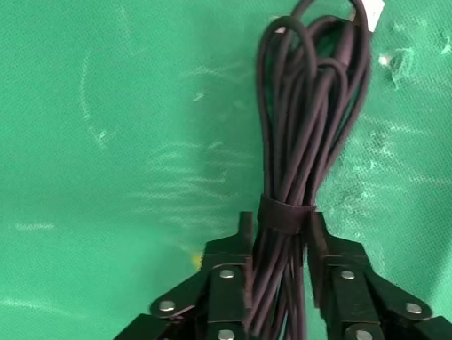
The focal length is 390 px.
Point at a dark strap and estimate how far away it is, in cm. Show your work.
Location: (283, 217)
Endpoints: (258, 210), (304, 221)
Size in the image = √((304 − 258)² + (221 − 210)²) = 47 px
True size ≈ 1.9 cm
Depth = focal length × true size ÷ size in the image = 390 × 1.9 ÷ 47 = 15.8 cm
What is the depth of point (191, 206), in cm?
17.8
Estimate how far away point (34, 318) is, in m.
0.192
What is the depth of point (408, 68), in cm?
16.2
